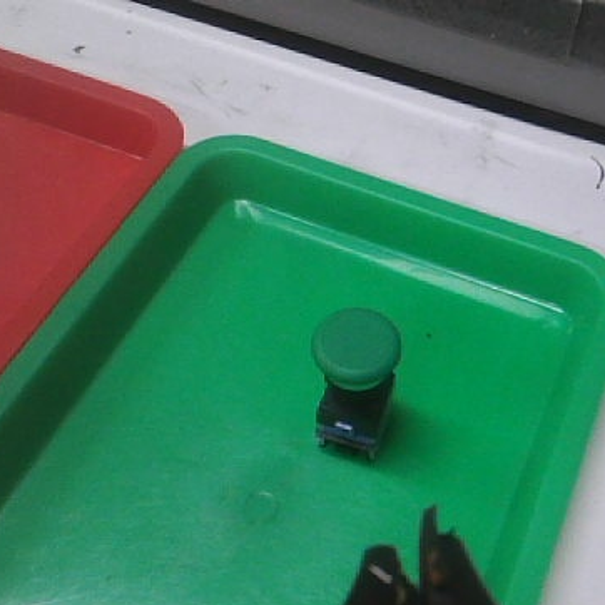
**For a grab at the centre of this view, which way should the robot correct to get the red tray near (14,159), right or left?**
left

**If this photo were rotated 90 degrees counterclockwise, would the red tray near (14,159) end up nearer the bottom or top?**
bottom

